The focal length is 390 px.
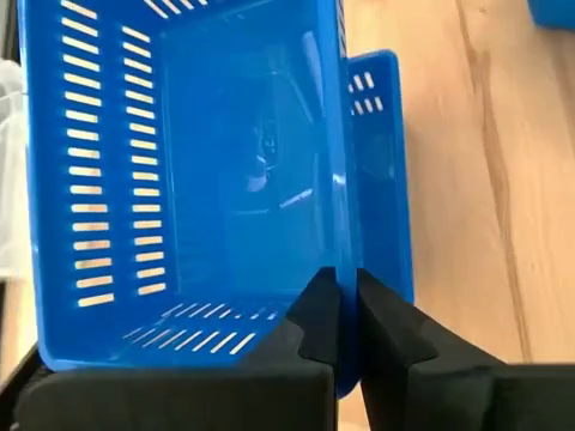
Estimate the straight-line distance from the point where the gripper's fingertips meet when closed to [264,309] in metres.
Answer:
0.063

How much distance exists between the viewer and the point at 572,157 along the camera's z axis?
0.217 meters

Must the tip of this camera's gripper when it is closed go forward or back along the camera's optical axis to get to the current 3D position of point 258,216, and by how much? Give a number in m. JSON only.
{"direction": "forward", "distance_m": 0.068}

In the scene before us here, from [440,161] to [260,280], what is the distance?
15.2cm

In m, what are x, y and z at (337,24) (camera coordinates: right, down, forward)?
(0.013, -0.049, 0.099)

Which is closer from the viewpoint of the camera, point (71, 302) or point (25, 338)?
point (71, 302)

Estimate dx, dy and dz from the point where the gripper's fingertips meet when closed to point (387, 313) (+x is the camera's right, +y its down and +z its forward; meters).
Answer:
(0.003, -0.001, -0.034)

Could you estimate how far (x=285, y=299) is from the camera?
0.170 metres

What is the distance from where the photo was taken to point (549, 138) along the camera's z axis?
0.737 ft

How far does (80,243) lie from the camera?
6.02 inches

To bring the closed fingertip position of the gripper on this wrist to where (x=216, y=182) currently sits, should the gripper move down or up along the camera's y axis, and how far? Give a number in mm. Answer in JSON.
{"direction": "up", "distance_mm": 36}

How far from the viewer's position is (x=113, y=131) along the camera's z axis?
171 mm

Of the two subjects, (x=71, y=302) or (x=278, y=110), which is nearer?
(x=71, y=302)

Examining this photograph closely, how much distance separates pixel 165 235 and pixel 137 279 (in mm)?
25

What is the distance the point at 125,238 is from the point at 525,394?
16.2cm

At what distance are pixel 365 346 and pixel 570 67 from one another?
0.243 meters

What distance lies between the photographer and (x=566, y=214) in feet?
0.701

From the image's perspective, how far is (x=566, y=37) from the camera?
0.756 feet

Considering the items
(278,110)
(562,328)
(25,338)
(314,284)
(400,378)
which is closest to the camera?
(400,378)

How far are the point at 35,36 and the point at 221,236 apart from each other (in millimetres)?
103

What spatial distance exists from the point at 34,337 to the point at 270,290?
346 mm

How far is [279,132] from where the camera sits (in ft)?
0.573

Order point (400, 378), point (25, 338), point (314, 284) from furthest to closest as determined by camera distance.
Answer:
point (25, 338) > point (314, 284) > point (400, 378)

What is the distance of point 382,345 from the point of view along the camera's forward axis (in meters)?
0.070

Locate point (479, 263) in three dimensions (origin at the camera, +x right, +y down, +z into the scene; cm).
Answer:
(11.7, 3.0, 22.9)

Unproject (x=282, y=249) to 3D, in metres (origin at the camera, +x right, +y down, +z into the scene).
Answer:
(-0.002, 0.015, 0.172)
